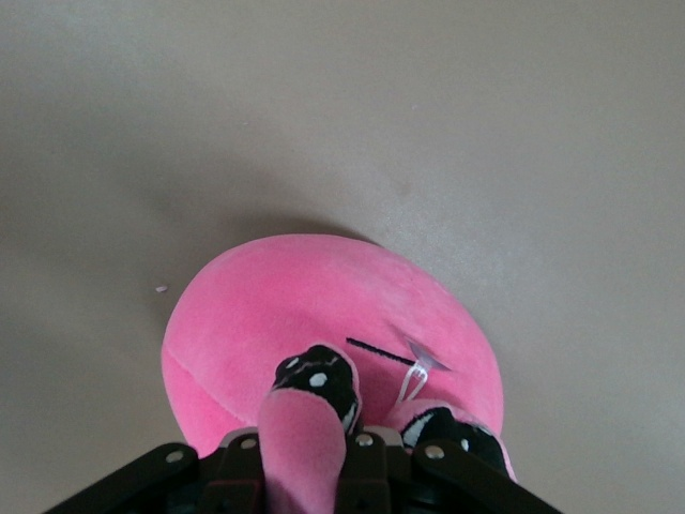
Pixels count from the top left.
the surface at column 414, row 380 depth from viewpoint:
164 millimeters
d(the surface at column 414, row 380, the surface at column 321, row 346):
41 millimeters
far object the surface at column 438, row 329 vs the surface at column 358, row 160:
The surface at column 358, row 160
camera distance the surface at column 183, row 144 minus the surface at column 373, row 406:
101 millimeters
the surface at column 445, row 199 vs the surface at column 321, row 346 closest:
The surface at column 321, row 346
